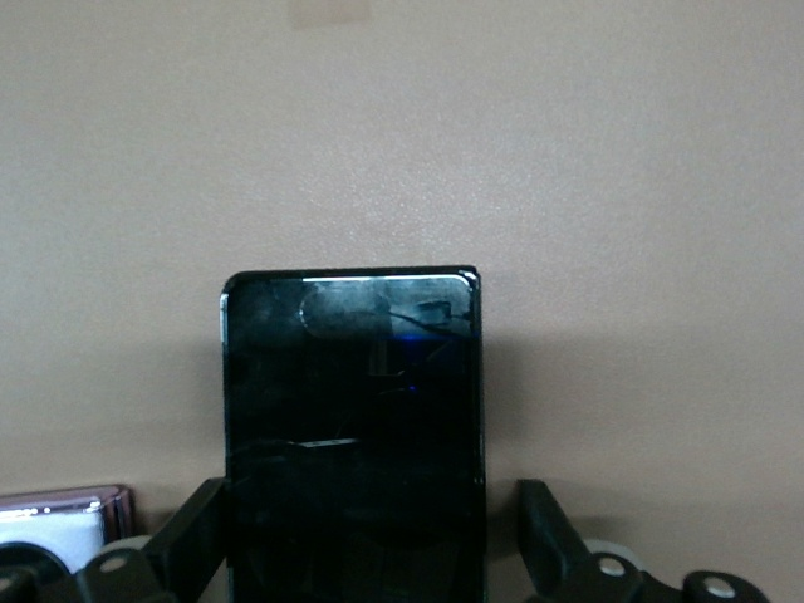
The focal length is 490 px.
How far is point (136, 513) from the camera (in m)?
0.14
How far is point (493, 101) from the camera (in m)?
0.14
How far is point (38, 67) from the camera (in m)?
0.14
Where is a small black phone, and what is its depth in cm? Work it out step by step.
Position in the image: (356, 474)
Opposite edges: (227, 440), (481, 434)
Apparent span = √((481 - 227)² + (440 - 434)²) = 254 px
Real span ≈ 6.5 cm
Distance from the camera = focal length · real span / apparent span = 490 · 6.5 / 254 = 12.5 cm
